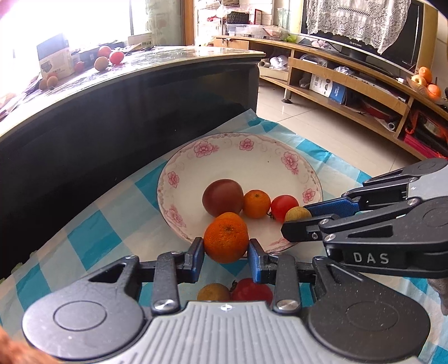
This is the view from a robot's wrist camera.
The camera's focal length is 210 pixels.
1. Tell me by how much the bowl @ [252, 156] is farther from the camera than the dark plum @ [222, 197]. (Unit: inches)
3.3 in
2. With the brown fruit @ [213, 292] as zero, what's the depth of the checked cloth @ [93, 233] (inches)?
1.9 in
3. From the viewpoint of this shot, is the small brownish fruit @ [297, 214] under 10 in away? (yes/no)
Yes
